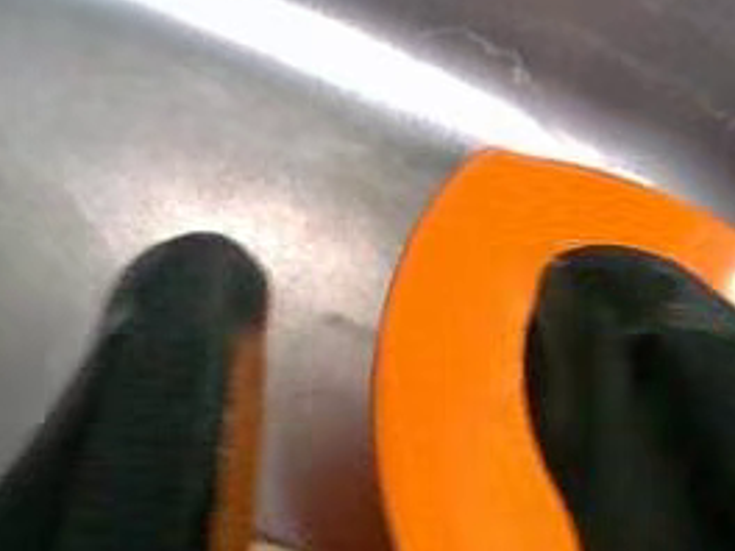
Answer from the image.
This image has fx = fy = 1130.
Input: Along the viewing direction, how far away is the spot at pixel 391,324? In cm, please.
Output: about 28.1 centimetres
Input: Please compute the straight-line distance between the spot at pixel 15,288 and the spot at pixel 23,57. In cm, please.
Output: about 8.7 centimetres
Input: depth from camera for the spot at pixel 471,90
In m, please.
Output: about 0.402 metres
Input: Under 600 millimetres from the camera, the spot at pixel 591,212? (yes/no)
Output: yes
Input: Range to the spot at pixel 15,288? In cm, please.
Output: about 31.0 centimetres
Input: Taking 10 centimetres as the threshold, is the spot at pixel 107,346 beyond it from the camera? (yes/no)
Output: no
